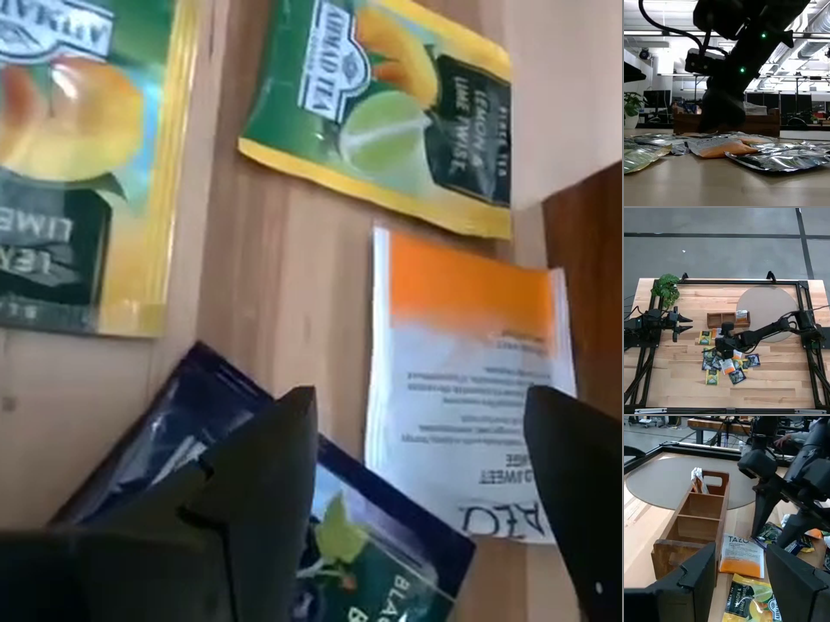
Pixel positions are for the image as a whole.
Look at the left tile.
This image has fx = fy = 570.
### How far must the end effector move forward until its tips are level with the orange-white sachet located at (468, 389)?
roughly 3 cm

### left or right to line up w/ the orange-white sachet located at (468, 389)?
right

